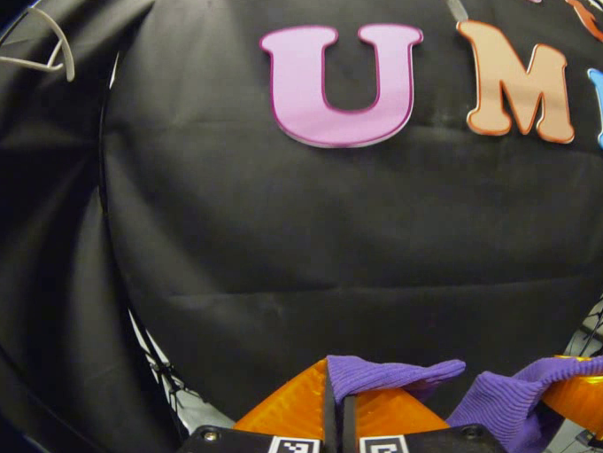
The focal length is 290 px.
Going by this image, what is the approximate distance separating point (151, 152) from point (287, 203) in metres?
0.290

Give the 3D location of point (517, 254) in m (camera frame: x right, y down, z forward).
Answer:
(0.458, 0.068, 0.474)

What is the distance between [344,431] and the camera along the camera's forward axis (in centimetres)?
7.1

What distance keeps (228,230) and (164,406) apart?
22.27 inches

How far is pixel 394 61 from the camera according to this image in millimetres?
433

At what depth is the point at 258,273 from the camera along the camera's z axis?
0.515 m

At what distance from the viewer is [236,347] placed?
1.768ft

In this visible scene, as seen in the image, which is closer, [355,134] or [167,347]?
[355,134]

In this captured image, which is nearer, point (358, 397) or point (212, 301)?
point (358, 397)

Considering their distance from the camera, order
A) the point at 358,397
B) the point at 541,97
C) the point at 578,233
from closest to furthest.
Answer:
the point at 358,397
the point at 541,97
the point at 578,233

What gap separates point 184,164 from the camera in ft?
1.581

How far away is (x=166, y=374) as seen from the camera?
1.978 ft

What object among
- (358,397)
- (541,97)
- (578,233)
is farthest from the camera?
(578,233)

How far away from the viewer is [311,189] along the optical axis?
495 mm

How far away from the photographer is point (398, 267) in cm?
50.6

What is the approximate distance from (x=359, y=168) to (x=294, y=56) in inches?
11.35

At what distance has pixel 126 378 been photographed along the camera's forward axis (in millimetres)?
413

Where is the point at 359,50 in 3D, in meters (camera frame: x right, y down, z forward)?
(0.098, -0.392, 0.443)

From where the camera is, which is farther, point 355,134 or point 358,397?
point 355,134

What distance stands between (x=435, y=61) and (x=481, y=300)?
57.8 centimetres

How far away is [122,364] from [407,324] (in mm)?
607

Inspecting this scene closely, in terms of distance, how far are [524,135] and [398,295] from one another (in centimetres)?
46.9

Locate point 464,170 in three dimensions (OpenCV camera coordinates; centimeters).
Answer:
(30.5, -12.3, 46.2)
